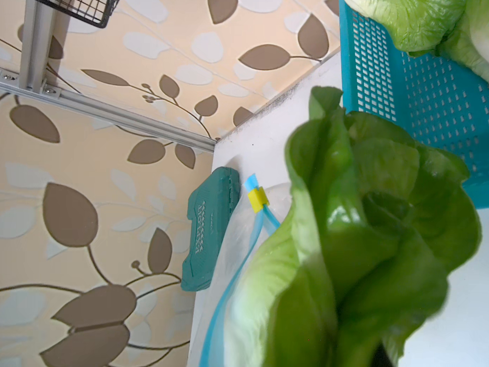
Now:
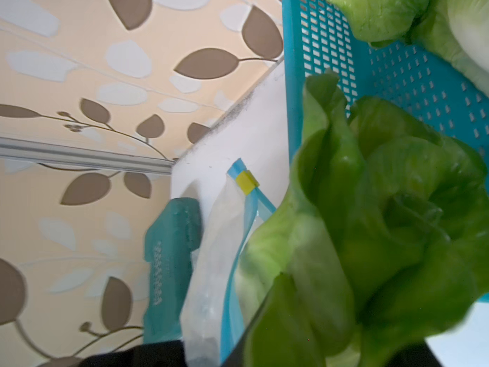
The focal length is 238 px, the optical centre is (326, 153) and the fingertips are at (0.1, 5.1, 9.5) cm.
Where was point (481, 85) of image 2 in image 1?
out of view
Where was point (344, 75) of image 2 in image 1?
[383, 79]
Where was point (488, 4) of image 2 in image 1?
out of view
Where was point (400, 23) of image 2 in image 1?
[433, 38]
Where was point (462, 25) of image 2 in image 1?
[480, 39]
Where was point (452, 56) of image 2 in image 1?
[472, 62]
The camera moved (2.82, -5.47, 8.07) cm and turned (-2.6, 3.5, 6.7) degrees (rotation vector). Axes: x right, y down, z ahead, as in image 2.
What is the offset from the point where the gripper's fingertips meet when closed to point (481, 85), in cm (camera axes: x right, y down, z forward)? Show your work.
Same point in image 1: out of view, so can't triangulate
Depth by eye ~ 20.3 cm
Right of the camera ~ 13.2 cm
Down from the camera ~ -5.4 cm
Offset = (right, down, depth) - fingertips = (13.2, -5.4, 20.3) - (0.1, 5.1, 9.5) = (13.1, -10.5, 10.8) cm
If I closed now, would that point be between the fingertips? no
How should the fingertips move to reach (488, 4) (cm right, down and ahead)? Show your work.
Same point in image 1: out of view, so can't triangulate
Depth by eye ~ 14.4 cm
Right of the camera ~ 9.8 cm
Down from the camera ~ -8.4 cm
Offset = (right, down, depth) - fingertips = (9.8, -8.4, 14.4) - (0.1, 5.1, 9.5) = (9.7, -13.5, 4.9) cm
If I closed now, would that point be between the fingertips? no
